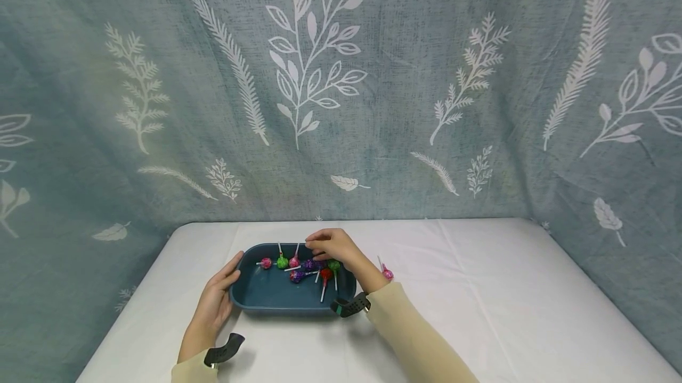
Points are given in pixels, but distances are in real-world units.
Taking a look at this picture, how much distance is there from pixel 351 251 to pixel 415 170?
11.64 inches

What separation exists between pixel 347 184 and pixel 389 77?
27.4 cm

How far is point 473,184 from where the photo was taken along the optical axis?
655 mm

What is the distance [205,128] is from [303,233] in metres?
0.374

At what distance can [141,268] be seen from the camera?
64.3 cm

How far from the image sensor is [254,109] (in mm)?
518

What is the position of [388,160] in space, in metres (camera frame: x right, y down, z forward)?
(0.129, -0.079, 0.613)

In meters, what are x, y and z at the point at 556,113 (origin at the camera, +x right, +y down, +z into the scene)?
(0.426, -0.164, 0.503)

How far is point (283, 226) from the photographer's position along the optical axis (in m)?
0.744

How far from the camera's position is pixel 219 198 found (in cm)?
69.1

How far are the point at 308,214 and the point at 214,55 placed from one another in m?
0.459

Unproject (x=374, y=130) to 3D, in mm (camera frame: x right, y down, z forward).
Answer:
(88, -142, 559)

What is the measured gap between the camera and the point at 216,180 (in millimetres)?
645

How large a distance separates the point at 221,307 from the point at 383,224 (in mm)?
446

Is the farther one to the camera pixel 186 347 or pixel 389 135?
pixel 389 135

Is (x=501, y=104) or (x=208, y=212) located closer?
(x=501, y=104)

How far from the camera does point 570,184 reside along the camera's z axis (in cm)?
56.8

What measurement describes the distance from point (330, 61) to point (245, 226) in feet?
1.715

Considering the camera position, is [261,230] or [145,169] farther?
[261,230]

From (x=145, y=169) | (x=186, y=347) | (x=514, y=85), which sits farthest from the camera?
(x=145, y=169)

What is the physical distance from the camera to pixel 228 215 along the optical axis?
2.434 ft

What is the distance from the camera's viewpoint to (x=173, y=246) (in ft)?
2.229

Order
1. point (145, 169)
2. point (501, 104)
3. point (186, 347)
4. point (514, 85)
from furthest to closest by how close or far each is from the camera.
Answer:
point (145, 169), point (501, 104), point (514, 85), point (186, 347)
